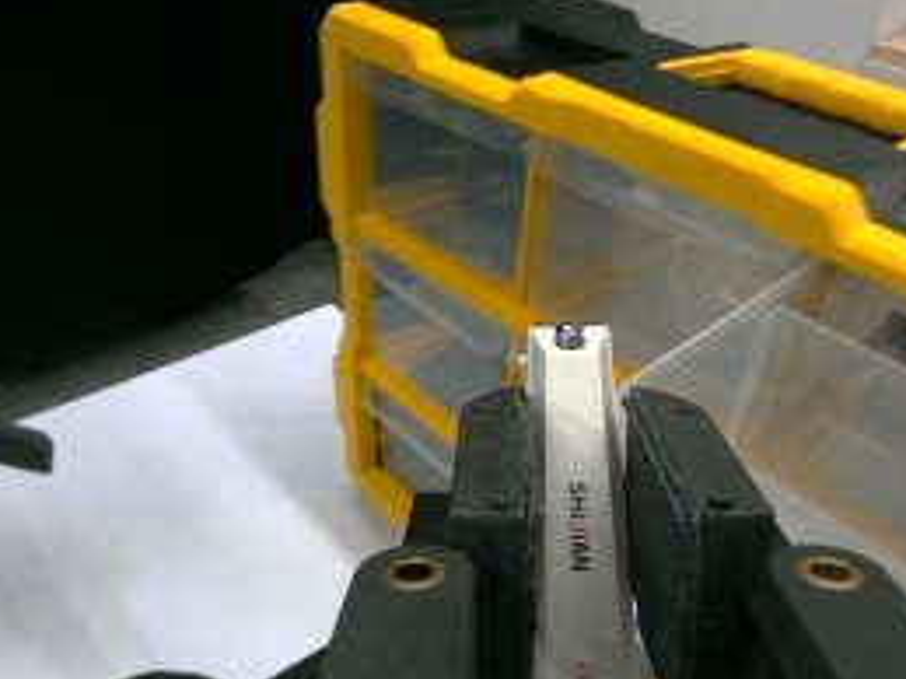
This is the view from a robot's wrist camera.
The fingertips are 32 centimeters off the table.
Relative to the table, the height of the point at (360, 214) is 21 centimeters.
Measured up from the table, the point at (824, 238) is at 31 centimeters.
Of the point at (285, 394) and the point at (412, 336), the point at (285, 394) is lower.
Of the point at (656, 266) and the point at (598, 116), the point at (656, 266) is lower.
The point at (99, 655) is 0 centimeters above the table.
